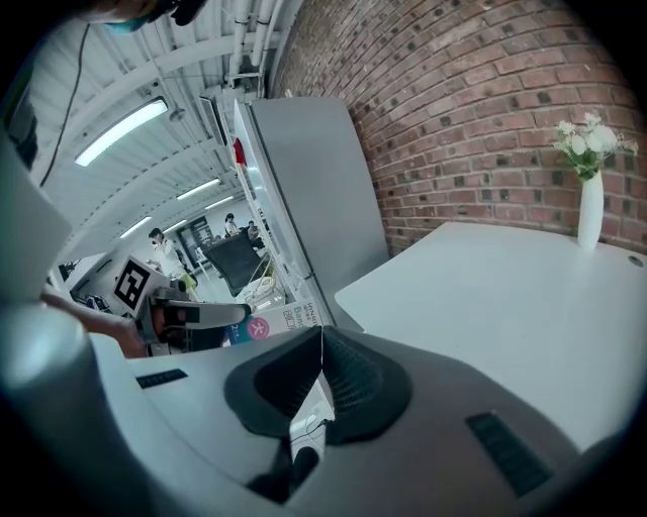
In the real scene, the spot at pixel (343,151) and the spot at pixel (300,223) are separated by 42.3 centimeters, point to point.
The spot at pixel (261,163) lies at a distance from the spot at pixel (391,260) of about 60.0 centimeters.
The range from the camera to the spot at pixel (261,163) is 52.8 centimeters.
